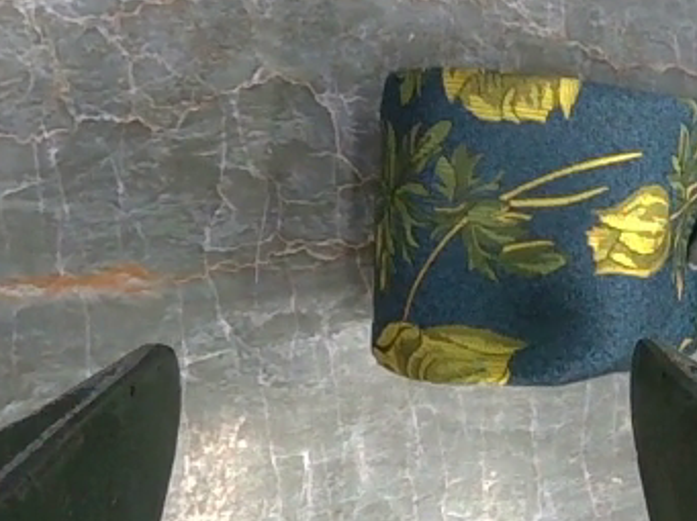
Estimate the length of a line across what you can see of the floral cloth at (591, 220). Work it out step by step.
Real span ≈ 5.3 cm
Edge pixels: (585, 376), (597, 84)
Apparent span = √((597 - 585)² + (376 - 84)²) = 292 px
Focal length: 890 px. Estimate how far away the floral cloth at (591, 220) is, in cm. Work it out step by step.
Depth = focal length × real span / apparent span = 890 × 5.3 / 292 = 16.2 cm
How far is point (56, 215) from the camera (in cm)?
17.1
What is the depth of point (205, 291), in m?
0.185
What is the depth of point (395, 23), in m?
0.198
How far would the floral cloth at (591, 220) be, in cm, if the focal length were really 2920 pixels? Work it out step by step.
Depth = focal length × real span / apparent span = 2920 × 5.3 / 292 = 53.0 cm
